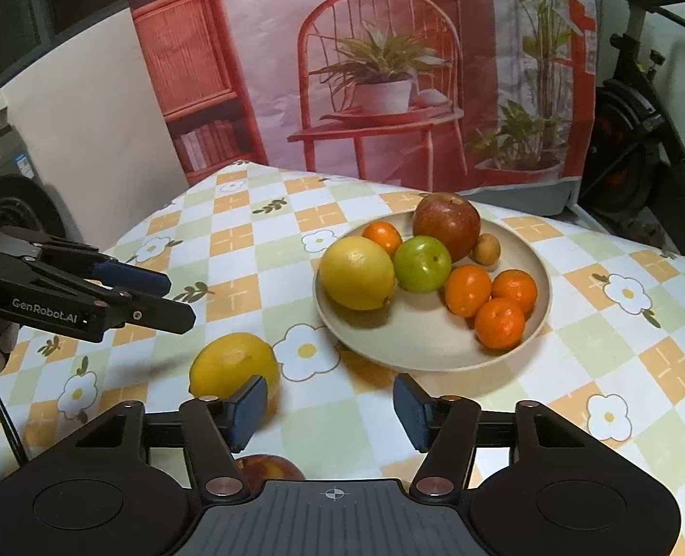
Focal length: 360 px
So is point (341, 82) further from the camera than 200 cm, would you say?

no

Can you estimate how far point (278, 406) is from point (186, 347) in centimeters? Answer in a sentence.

I'd say 11.2 cm.

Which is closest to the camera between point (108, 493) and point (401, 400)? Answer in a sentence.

Point (108, 493) is closer to the camera.

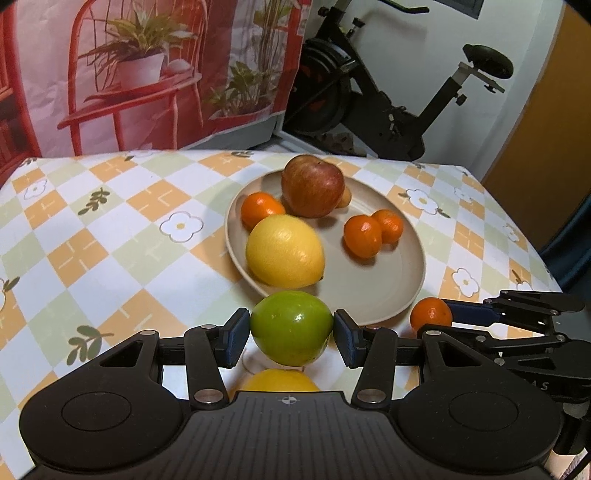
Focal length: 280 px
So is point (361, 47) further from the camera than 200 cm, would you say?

no

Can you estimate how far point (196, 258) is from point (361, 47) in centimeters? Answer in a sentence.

I'd say 142.9 cm.

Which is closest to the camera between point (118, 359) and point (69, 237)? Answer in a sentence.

Point (118, 359) is closer to the camera.

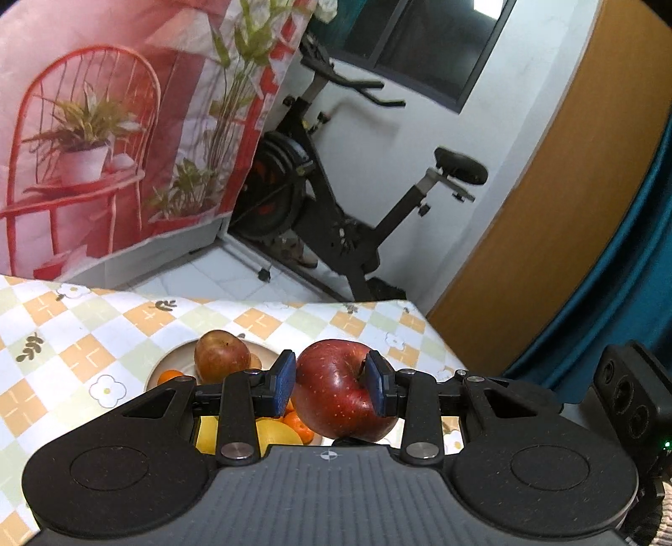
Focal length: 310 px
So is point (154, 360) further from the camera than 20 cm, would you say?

yes

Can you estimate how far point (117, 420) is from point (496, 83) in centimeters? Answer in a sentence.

I'd say 150.9 cm.

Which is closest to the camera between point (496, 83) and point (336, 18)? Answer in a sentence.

Point (496, 83) is closer to the camera.

